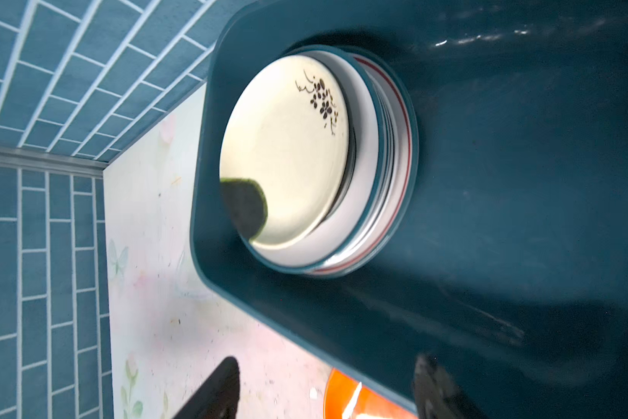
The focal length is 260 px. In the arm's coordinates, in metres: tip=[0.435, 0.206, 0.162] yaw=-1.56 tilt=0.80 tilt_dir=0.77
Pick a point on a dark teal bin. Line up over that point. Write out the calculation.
Dark teal bin: at (524, 277)
Spot straight below the gripper: (420, 298)
Error right in the image ≈ 0.068 m
Error up in the image ≈ 0.020 m
Image right, in the arm's axes = (cos(yaw), sin(yaw)) = (cos(-1.56), sin(-1.56)) = (0.011, -1.000)
Image up, in the arm's axes = (-sin(yaw), cos(yaw)) = (1.000, 0.011)
Move = error right × image right + error up × image up = 0.068 × (0.011, -1.000) + 0.020 × (1.000, 0.011) = (0.021, -0.068) m
New position = tip + move = (0.435, 0.206) + (0.021, -0.068) = (0.456, 0.138) m
Distance to move = √(0.021² + (-0.068)²) = 0.071 m
Lined up before the move (within 0.02 m)? 0.071 ≥ 0.02, so no
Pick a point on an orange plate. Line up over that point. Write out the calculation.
Orange plate: at (361, 416)
Spot straight below the gripper: (420, 298)
Error right in the image ≈ -0.054 m
Error up in the image ≈ -0.103 m
Image right, in the arm's axes = (cos(yaw), sin(yaw)) = (cos(-1.56), sin(-1.56)) = (0.011, -1.000)
Image up, in the arm's axes = (-sin(yaw), cos(yaw)) = (1.000, 0.011)
Move = error right × image right + error up × image up = -0.054 × (0.011, -1.000) + (-0.103) × (1.000, 0.011) = (-0.104, 0.053) m
New position = tip + move = (0.435, 0.206) + (-0.104, 0.053) = (0.331, 0.259) m
Distance to move = √((-0.104)² + 0.053²) = 0.117 m
Lined up before the move (within 0.02 m)? 0.117 ≥ 0.02, so no
